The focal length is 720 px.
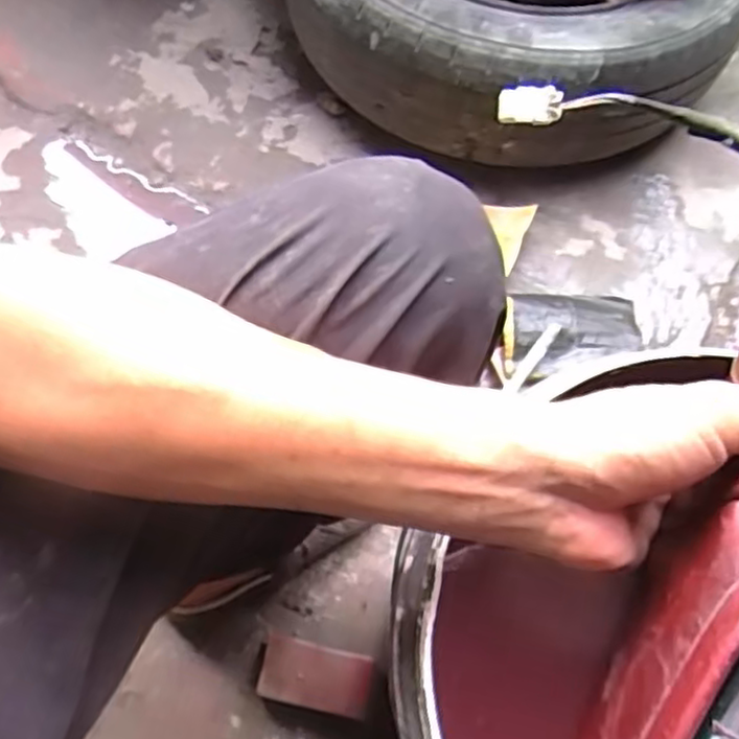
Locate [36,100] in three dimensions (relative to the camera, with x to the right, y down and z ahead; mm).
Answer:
(-447, -360, 914)

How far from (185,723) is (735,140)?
2.043 feet

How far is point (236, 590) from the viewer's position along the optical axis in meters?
0.656

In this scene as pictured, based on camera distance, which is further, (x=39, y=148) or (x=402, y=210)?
(x=39, y=148)

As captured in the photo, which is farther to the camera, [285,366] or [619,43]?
[619,43]

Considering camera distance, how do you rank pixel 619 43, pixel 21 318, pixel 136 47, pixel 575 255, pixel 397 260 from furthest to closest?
1. pixel 136 47
2. pixel 575 255
3. pixel 619 43
4. pixel 397 260
5. pixel 21 318

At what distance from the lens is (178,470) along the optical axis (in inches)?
10.97

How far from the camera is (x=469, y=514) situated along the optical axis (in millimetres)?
288

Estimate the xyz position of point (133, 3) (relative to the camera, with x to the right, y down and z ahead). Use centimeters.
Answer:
(-35.1, -54.3, 100.9)

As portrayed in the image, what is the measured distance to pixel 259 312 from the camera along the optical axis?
1.038 ft

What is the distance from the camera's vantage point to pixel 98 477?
0.925ft

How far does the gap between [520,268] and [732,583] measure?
0.616 meters

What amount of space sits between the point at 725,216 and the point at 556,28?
32.7 cm

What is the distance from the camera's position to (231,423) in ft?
0.893

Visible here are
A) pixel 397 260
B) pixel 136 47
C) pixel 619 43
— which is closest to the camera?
pixel 397 260

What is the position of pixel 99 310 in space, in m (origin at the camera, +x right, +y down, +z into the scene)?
(-0.106, -0.023, 0.277)

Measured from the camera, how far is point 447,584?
2.289 ft

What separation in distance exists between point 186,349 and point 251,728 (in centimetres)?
49.4

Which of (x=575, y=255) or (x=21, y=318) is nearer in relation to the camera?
(x=21, y=318)

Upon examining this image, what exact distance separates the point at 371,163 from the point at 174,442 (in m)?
0.161

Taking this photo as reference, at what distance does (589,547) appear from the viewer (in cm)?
29.2

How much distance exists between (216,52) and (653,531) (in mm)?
865

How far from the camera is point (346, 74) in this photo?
85.8 centimetres
